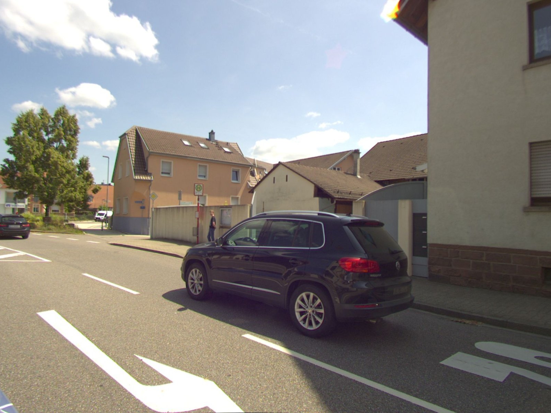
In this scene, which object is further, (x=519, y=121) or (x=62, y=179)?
(x=62, y=179)

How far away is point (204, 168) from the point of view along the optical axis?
32.4 meters

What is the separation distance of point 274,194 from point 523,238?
19.4m

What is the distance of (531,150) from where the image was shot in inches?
299

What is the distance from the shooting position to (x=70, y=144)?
31036 millimetres

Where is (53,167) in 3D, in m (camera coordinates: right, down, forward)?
(-19.94, -3.38, 29.38)

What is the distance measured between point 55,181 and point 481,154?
37041 mm

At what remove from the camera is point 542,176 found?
24.5ft

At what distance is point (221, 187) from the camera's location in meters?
33.3

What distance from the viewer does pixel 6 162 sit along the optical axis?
28.9 meters

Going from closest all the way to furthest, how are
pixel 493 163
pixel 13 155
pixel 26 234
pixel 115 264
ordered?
pixel 493 163 < pixel 115 264 < pixel 26 234 < pixel 13 155

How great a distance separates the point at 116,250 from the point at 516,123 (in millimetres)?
14492

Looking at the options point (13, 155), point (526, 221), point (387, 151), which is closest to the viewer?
point (526, 221)

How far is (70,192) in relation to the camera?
28.4 meters

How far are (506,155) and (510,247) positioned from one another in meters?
1.92

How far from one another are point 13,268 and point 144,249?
19.7 feet

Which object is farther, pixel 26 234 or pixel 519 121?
pixel 26 234

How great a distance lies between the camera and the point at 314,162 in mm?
46995

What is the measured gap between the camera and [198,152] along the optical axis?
3291 centimetres

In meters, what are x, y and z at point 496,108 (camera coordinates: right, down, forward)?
(4.86, -2.11, 7.97)

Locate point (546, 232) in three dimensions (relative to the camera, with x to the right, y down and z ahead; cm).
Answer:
(537, 50, 729)

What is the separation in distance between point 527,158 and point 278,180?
753 inches

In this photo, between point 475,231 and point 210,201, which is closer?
point 475,231
